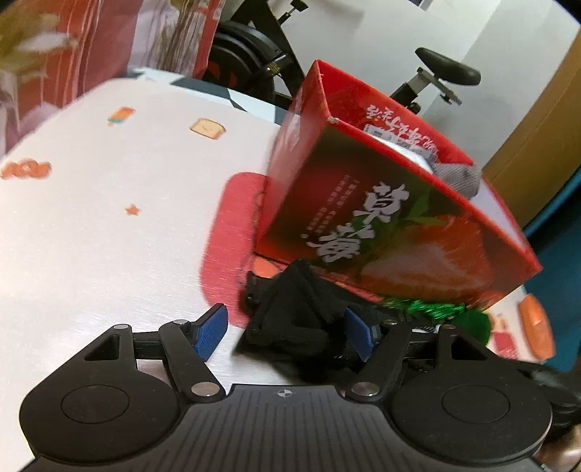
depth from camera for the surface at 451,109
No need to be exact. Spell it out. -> Eight hundred fifty-six millimetres.
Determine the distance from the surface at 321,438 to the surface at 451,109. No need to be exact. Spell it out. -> One thousand two hundred eight millimetres.
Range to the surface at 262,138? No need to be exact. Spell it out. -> Three hundred forty-six millimetres.
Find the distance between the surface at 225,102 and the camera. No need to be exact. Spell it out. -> Three hundred eighty-three millimetres.
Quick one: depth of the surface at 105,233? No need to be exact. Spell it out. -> One hundred seventy-three millimetres.
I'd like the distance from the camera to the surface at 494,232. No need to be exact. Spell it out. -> One hundred seventy-seven millimetres.
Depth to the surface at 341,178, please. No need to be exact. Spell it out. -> One hundred sixty-one millimetres.
